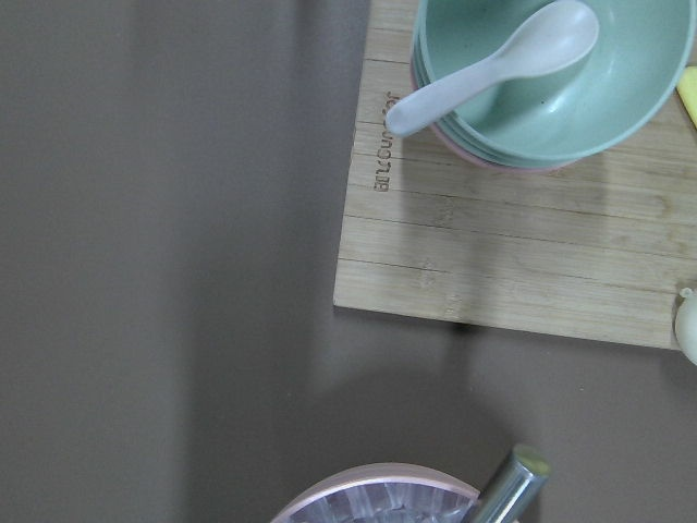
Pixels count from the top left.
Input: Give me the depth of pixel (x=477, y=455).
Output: Approximately 0.359 m
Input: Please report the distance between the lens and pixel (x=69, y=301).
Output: Approximately 0.376 m
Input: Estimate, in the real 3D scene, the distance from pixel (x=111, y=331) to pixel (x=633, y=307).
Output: Approximately 0.377 m
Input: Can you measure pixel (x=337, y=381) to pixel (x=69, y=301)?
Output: Approximately 0.209 m
